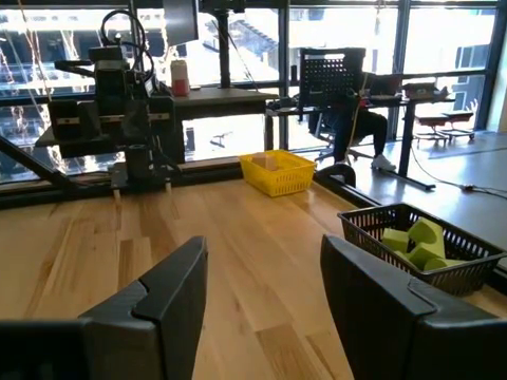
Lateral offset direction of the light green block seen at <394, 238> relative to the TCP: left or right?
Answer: I'm going with right.
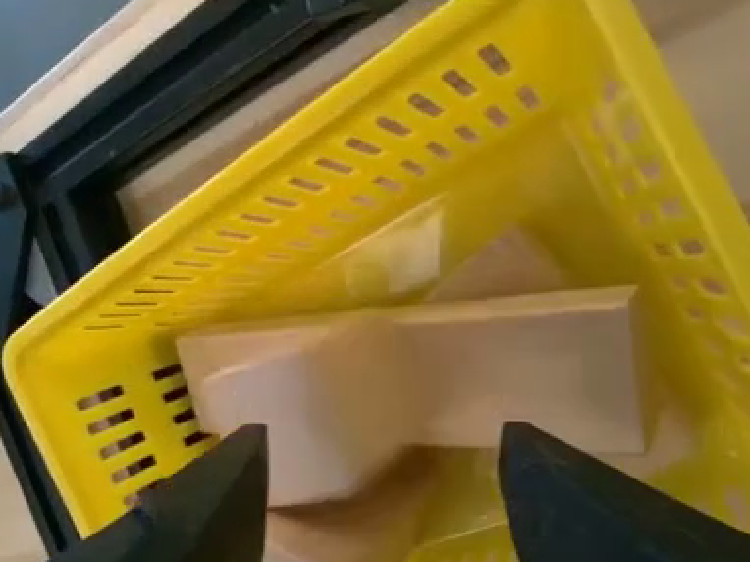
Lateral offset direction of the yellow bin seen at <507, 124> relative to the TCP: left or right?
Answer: I'm going with right.
